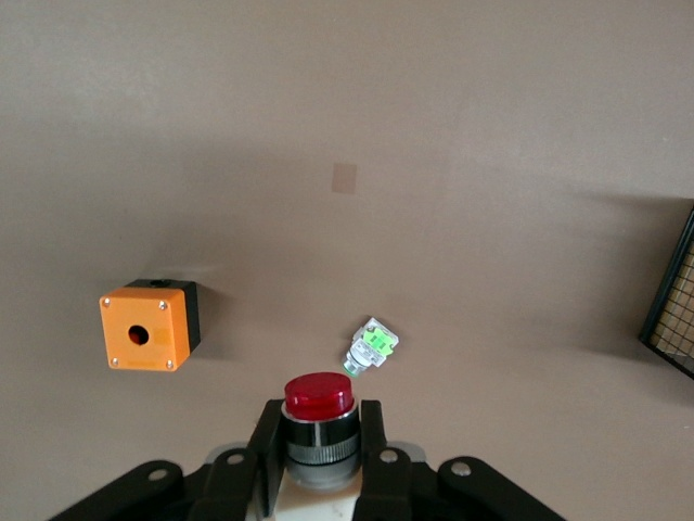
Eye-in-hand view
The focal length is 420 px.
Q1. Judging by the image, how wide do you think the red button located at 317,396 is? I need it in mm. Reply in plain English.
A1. Edge to edge, the red button located at 317,396 spans 22mm.

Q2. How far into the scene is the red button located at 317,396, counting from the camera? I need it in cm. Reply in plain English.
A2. The red button located at 317,396 lies at roughly 13.9cm from the camera.

